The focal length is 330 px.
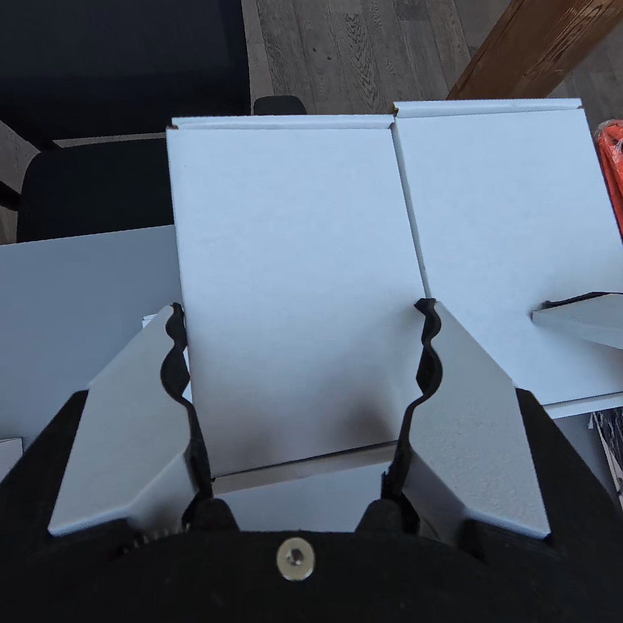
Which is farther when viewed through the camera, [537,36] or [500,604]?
[537,36]

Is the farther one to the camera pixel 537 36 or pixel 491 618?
pixel 537 36

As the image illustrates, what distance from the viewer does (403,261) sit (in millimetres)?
151

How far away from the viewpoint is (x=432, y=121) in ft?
0.551

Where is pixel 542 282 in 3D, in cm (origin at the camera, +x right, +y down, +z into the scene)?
(10.8, -1.3, 15.8)

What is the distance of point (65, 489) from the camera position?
0.061 m

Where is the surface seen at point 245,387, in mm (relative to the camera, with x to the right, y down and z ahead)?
(-26, 30, 128)

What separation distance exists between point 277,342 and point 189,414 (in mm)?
60

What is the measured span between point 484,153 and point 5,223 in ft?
5.159

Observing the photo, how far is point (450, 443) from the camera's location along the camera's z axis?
7.1 cm

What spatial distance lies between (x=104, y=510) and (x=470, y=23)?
2380 millimetres

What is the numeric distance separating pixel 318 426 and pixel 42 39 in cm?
74.1

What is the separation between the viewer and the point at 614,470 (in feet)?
1.765

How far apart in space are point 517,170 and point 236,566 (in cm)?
19.8

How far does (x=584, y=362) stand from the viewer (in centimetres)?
15.3

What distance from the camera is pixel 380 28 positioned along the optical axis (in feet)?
5.386

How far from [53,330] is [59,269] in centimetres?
8.9

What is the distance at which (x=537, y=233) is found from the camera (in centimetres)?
16.3

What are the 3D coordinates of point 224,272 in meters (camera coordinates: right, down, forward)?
(-0.036, -0.015, 0.136)

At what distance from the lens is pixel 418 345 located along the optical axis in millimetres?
144
